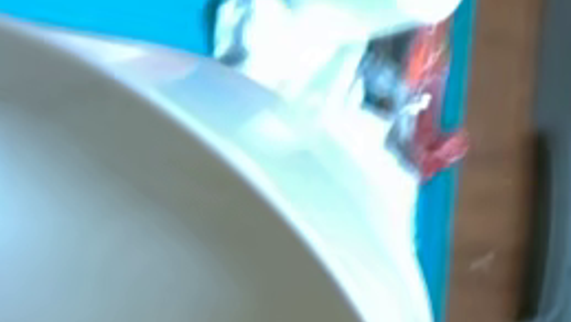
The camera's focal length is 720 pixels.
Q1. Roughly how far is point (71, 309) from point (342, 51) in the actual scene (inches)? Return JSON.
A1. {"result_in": 9.8}

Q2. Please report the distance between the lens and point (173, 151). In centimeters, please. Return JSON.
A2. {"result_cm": 11.6}

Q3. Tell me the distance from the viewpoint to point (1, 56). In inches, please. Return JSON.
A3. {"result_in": 4.4}

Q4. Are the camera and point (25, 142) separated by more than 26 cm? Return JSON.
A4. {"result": false}

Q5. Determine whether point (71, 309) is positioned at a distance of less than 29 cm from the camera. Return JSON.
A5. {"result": true}

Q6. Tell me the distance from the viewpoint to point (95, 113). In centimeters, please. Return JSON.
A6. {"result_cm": 11.9}

